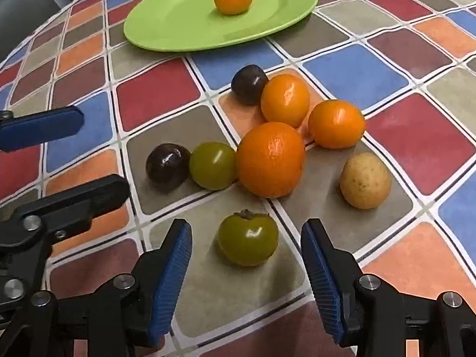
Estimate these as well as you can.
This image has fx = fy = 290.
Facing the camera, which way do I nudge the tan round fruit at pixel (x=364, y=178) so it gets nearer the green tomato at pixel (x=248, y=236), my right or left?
right
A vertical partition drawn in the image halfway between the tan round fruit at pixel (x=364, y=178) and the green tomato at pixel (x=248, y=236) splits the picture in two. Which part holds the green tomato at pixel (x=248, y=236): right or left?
left
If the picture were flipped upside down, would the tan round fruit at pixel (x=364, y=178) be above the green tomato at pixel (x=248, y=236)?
no
